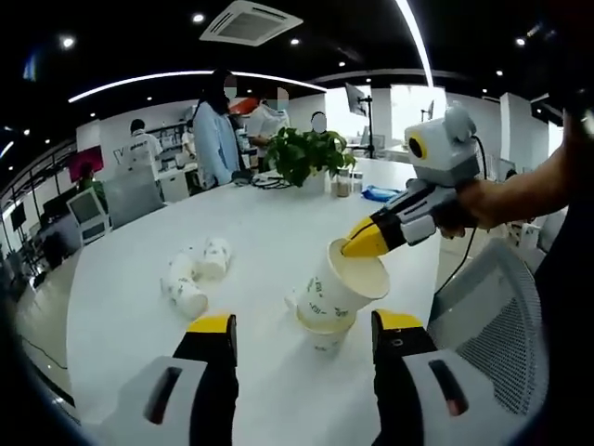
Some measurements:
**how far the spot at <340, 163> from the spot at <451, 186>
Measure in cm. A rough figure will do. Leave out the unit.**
65

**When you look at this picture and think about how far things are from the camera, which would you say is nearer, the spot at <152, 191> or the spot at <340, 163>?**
spot at <340, 163>

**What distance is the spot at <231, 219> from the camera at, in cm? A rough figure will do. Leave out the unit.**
68

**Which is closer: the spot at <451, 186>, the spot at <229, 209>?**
spot at <451, 186>

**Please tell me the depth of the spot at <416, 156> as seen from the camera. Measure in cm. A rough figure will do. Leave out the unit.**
18

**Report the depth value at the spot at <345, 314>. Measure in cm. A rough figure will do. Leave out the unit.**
17

